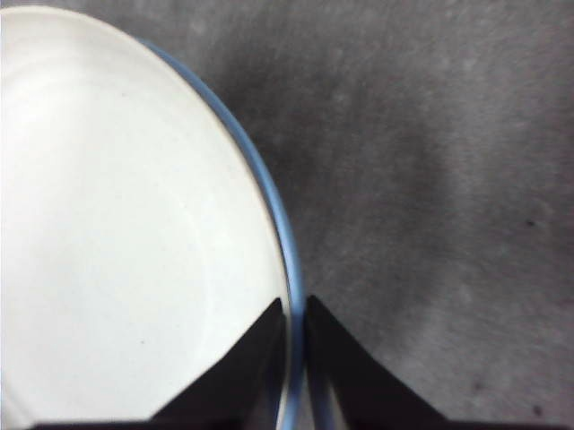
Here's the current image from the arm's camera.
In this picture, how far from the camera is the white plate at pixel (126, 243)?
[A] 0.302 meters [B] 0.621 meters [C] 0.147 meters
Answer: [C] 0.147 meters
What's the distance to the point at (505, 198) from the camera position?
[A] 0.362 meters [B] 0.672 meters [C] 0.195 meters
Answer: [C] 0.195 meters
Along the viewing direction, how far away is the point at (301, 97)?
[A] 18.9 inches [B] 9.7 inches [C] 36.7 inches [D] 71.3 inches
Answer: [B] 9.7 inches
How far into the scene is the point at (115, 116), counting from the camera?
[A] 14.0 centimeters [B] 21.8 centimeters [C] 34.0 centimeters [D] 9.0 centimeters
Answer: [A] 14.0 centimeters
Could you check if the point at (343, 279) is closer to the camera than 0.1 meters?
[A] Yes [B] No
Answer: [B] No
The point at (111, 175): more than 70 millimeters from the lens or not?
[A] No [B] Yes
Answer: [B] Yes
